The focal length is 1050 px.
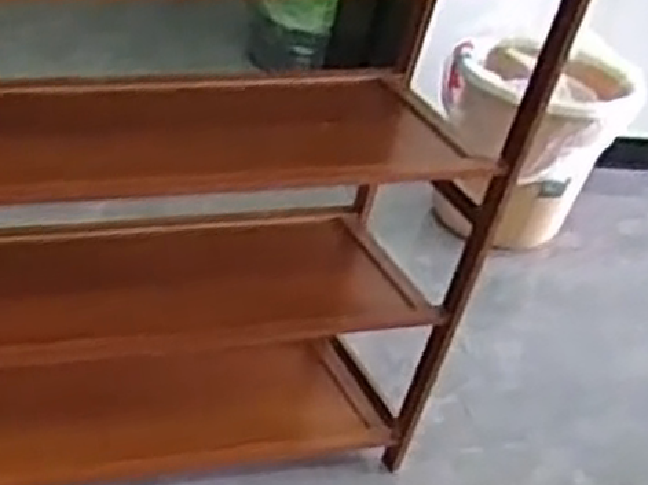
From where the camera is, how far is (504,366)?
175.8 cm

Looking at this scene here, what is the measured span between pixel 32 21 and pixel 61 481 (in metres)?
1.30

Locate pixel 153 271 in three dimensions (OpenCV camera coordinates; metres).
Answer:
(-0.194, 0.033, 1.192)

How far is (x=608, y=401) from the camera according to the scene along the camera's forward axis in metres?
1.37

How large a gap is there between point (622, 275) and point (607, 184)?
1.192 feet

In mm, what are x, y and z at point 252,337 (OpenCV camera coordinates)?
(-85, 111, 1228)

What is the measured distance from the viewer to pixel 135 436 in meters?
1.15

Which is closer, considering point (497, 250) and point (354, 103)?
point (354, 103)

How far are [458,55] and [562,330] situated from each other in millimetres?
439

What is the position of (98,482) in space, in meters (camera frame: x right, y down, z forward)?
(-0.244, 0.265, 1.115)

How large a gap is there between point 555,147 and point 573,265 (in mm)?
179

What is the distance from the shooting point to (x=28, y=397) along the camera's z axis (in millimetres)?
1101

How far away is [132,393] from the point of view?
116.2 cm

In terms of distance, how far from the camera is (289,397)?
1.24 metres

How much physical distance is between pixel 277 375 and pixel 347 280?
0.440ft

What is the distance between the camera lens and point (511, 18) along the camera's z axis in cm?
171.8

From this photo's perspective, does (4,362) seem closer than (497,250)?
Yes

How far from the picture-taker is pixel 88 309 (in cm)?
115.2

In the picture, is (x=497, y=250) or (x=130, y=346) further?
(x=497, y=250)

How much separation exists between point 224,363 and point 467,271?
284 millimetres

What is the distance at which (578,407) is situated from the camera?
137.7 cm
